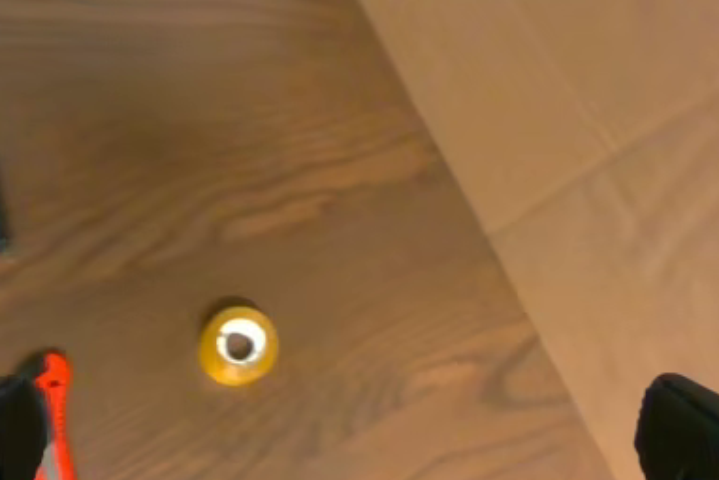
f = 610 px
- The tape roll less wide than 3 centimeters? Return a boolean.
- False
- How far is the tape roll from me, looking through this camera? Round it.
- Close to 46 centimeters.
